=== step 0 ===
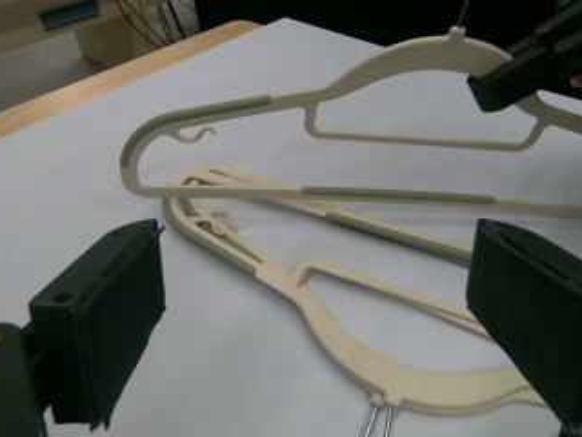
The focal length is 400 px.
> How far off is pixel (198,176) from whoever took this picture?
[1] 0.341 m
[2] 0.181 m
1
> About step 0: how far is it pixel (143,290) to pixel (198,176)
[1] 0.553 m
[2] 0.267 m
2
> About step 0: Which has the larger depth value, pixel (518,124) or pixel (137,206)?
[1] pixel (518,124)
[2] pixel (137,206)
1
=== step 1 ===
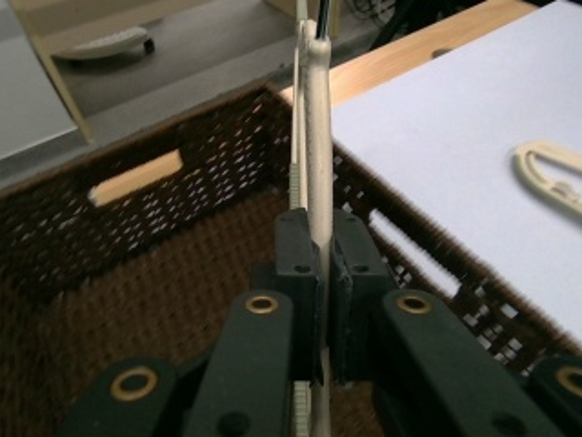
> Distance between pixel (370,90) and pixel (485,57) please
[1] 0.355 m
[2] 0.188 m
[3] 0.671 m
2
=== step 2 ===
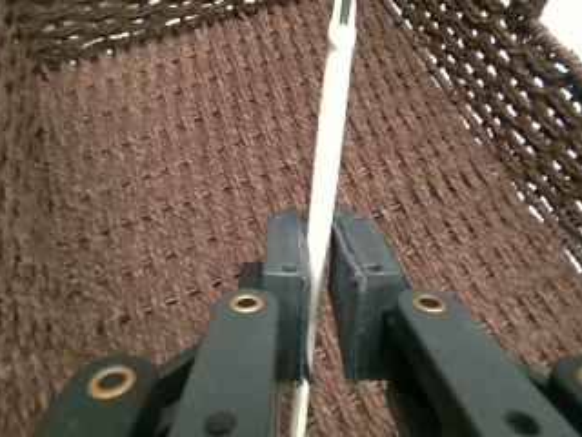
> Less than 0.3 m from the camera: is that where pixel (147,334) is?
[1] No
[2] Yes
2
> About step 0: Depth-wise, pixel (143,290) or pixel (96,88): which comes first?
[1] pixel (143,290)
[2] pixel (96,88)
1
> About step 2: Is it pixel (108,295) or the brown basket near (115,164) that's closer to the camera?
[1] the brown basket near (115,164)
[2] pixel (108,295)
2
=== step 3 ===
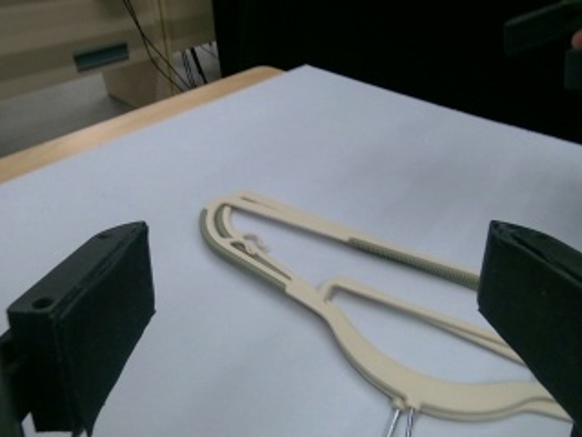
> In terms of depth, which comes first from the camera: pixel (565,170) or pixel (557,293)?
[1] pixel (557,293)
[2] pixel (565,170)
1
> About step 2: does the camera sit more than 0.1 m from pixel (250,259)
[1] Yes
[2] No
1
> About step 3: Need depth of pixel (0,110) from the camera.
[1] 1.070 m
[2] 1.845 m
2
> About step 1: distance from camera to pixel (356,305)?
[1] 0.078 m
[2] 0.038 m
1
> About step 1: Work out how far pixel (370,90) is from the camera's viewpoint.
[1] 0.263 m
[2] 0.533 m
2
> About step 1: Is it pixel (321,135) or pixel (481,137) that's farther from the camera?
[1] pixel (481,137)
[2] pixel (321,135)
1
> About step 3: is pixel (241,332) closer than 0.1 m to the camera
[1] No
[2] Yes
1
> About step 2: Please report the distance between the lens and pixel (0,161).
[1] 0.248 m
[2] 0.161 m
2
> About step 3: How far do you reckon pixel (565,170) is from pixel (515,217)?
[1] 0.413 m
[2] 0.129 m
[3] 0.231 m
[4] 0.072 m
2
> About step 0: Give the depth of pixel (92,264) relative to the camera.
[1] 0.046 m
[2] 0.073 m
2
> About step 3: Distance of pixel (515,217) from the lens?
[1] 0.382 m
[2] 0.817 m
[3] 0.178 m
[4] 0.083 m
1
